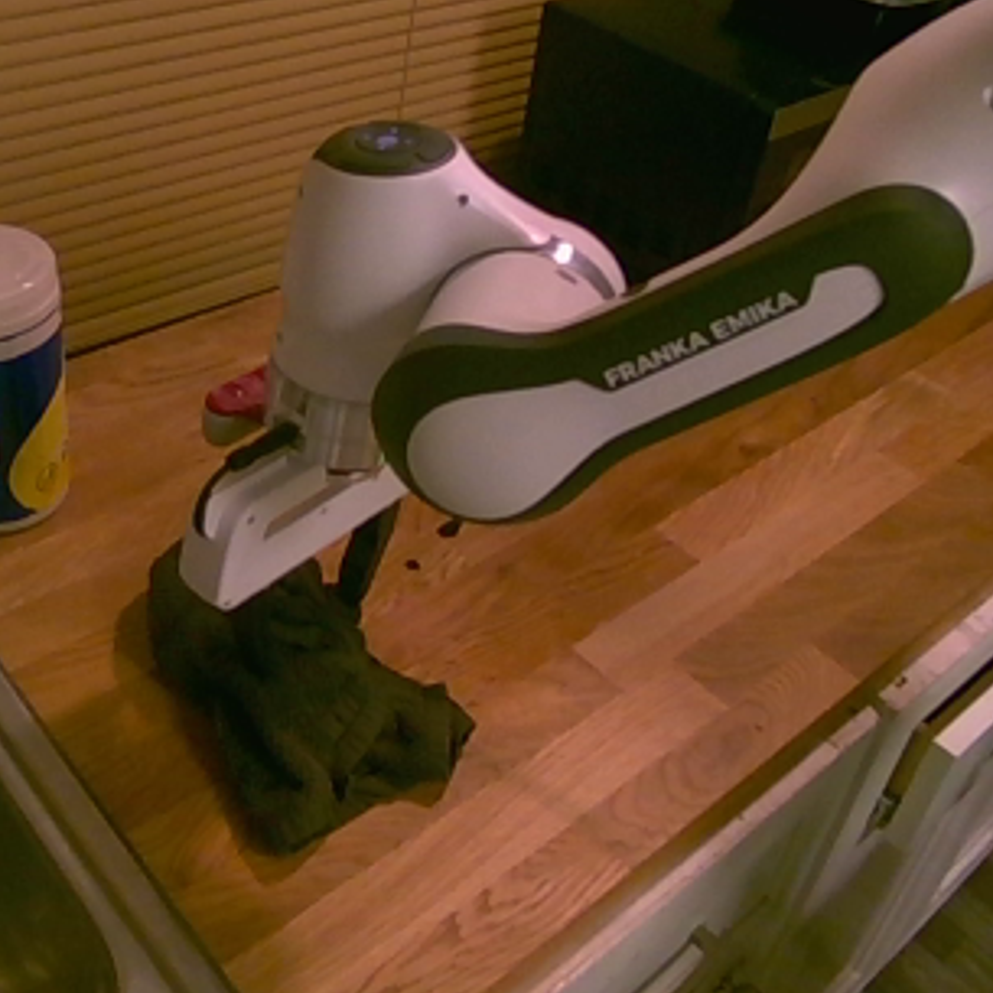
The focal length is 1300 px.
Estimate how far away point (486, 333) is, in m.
0.568
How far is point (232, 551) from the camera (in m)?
0.684
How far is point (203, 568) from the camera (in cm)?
70.0
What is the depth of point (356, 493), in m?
0.755
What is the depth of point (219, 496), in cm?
67.5
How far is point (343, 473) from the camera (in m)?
0.718
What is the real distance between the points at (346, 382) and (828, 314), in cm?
24.9
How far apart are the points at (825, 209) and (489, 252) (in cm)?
17.4
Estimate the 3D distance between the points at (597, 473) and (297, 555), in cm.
22.9
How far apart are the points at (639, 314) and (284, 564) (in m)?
0.288
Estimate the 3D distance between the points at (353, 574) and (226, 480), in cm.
19.8
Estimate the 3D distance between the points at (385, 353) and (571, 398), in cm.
14.0
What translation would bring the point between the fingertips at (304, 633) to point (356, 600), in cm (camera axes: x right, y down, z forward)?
3.4, -1.7, 1.7
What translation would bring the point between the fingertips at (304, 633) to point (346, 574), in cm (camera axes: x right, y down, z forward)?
2.7, -3.5, 1.5
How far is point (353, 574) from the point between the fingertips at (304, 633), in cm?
4.9
